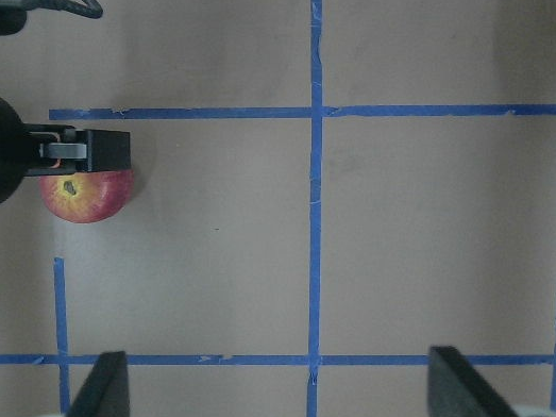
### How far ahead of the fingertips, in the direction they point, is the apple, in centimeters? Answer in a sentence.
Depth-wise, along the approach, the apple lies in front of the fingers by 24.8 cm.

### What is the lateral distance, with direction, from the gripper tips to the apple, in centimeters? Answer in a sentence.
Seen from the wrist camera, the apple is offset from the fingertips by 14.3 cm to the left.

